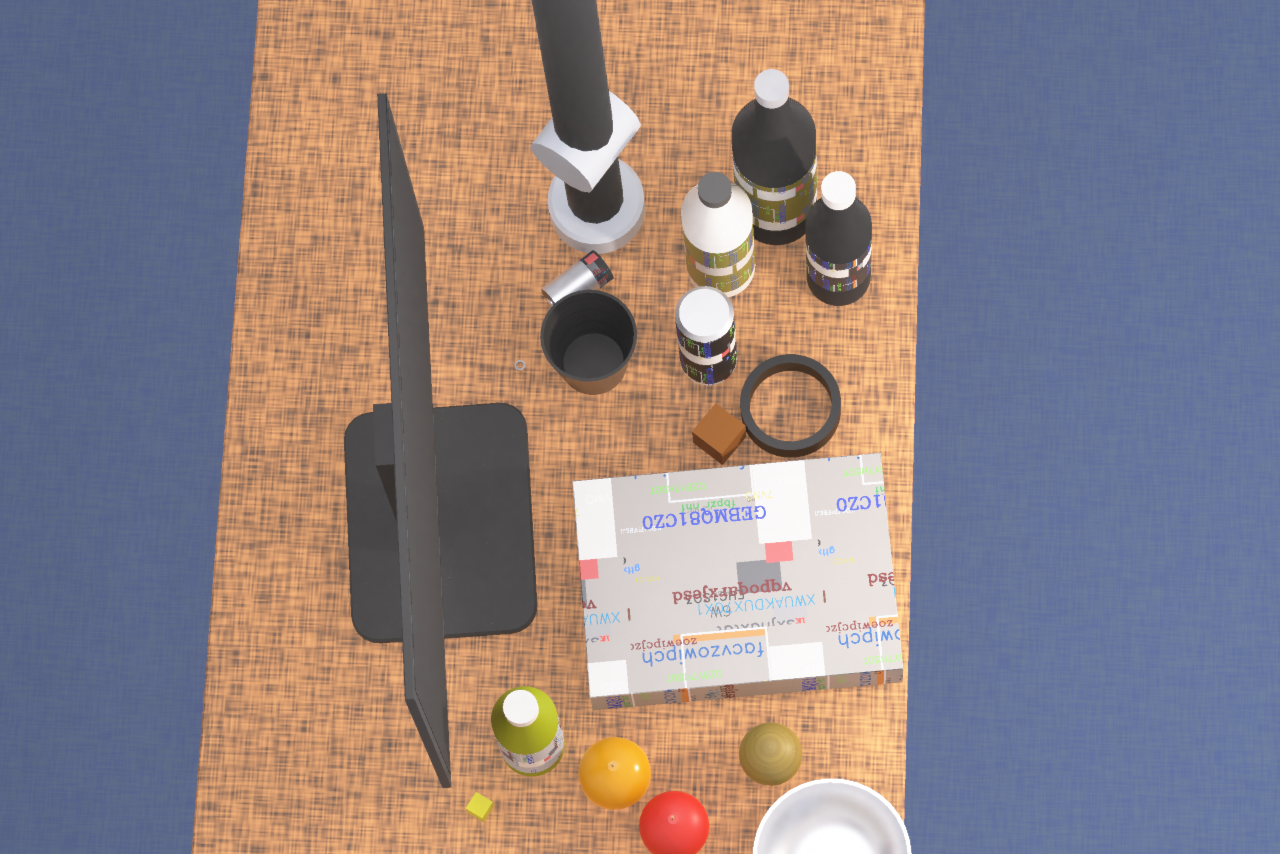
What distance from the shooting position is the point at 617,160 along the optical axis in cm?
369.7

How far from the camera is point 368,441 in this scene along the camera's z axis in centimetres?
376.4

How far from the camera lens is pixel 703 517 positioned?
3.686m

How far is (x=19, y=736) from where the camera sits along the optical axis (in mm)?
4425

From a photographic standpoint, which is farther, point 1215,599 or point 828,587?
point 1215,599

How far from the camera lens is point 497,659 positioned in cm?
370.6

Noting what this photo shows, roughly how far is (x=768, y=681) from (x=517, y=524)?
0.926 feet

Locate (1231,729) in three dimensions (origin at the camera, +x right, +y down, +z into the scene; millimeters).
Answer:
(633, 324, 4364)

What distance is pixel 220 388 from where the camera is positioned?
4.535 meters

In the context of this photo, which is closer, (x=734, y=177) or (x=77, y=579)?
(x=734, y=177)

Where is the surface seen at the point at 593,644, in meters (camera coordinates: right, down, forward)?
(-0.042, 0.195, 3.655)

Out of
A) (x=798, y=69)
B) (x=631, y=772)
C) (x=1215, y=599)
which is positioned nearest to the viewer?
(x=631, y=772)

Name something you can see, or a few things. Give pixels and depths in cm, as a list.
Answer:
- bottle (775, 160): 362.4 cm

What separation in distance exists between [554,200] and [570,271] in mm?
71

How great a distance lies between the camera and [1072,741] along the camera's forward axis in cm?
436.9

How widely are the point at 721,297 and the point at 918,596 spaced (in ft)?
2.801

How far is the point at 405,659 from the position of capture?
3.299m

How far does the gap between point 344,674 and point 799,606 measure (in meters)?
0.420
